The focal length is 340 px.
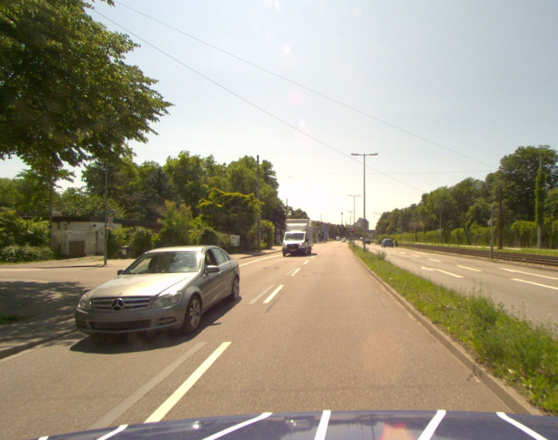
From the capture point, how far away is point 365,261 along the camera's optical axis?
19.5 metres

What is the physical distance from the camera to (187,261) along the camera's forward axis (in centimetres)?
728

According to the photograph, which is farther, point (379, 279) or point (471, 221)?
point (471, 221)

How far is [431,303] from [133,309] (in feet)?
19.4

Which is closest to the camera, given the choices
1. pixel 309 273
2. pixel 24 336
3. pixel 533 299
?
pixel 24 336

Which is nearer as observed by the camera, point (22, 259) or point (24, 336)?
point (24, 336)

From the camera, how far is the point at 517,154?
43324 millimetres

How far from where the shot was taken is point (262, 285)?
1186 centimetres

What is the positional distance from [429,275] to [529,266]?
27.9 ft

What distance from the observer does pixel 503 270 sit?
15.7m

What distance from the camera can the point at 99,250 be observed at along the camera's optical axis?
31722mm

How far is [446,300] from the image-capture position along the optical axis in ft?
24.1

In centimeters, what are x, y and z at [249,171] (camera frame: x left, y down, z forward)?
(596, -1093, 8012)

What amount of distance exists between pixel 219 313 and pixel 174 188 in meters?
73.1

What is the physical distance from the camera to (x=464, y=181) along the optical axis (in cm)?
6920

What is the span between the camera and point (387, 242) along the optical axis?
170ft

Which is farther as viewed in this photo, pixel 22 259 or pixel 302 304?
pixel 22 259

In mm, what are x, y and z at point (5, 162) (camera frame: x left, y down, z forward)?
(9485, -1971, 13761)

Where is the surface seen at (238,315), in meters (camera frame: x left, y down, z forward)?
(0.82, 2.12, 7.59)

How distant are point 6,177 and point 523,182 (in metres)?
72.9

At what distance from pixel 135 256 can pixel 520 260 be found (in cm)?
2850

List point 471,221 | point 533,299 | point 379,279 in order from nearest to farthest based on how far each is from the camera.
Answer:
point 533,299 → point 379,279 → point 471,221

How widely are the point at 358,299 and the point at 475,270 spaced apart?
10673mm
